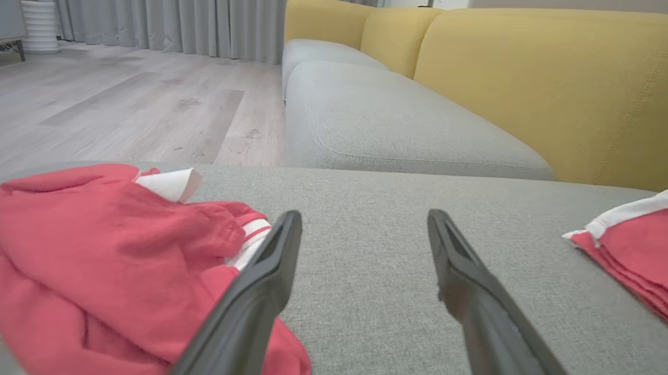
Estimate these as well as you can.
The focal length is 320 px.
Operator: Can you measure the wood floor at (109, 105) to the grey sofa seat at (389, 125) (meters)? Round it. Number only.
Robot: 1.6
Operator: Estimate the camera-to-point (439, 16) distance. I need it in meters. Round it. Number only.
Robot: 1.4
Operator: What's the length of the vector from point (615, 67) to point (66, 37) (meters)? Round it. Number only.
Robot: 4.1
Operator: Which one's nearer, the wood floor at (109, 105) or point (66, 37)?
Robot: wood floor at (109, 105)
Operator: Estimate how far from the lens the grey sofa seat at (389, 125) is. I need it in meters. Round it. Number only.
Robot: 0.7
